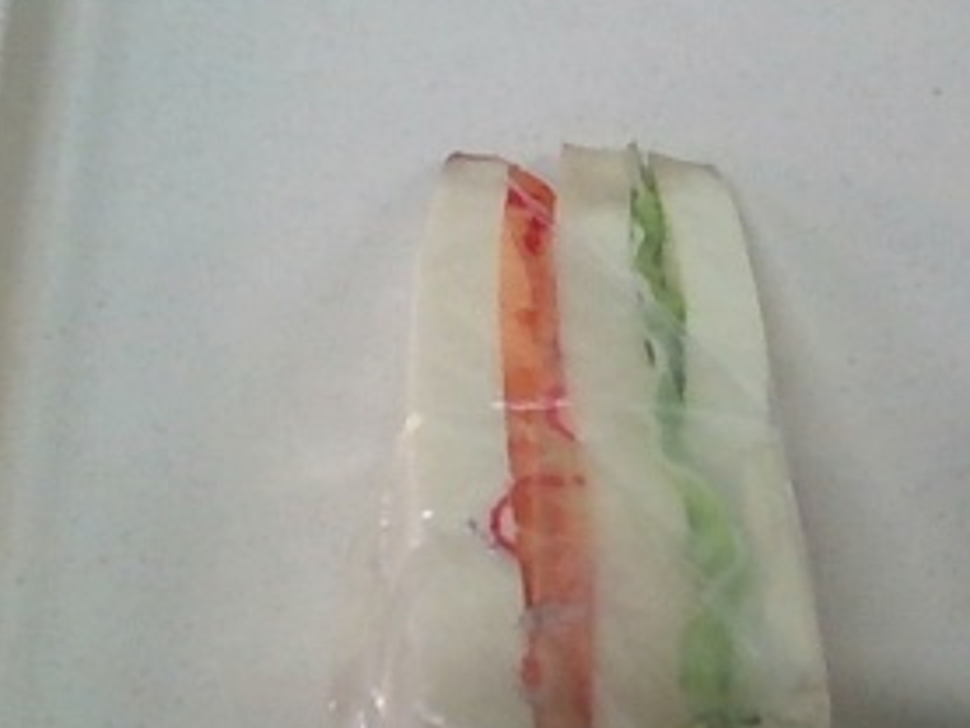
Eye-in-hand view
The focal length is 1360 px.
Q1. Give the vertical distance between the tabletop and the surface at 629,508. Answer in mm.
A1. 65

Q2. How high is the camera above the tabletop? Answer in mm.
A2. 226

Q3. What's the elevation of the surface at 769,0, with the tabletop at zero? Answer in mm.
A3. 0

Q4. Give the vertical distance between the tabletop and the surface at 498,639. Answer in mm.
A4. 82

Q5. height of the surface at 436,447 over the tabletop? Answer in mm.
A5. 62

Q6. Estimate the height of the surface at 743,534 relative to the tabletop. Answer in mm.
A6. 61

